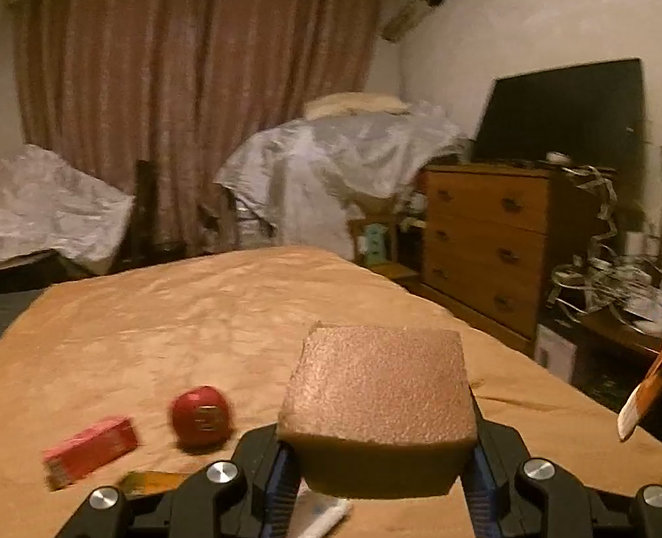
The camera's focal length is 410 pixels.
1. Please identify which of the point at (511, 466) and the red ball is nearest the camera. Tell me briefly.
The point at (511, 466).
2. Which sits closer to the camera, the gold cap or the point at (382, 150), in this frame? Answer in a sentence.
I can't answer that: there isn't a gold cap in the photo.
3. Of the pink box and the point at (67, 503), which has the smaller depth? Answer in a sentence.
The point at (67, 503) is nearer the lens.
4. Point to a bed.
(181, 336)
5. Could you estimate how far the point at (242, 25) is from the camera, in mm? Tell me briefly.
Estimated at 2282 millimetres.
6. How far into the scene is the point at (40, 219), counting from the camera, in mm? Tell me briefly.
Somewhere near 1675 millimetres.
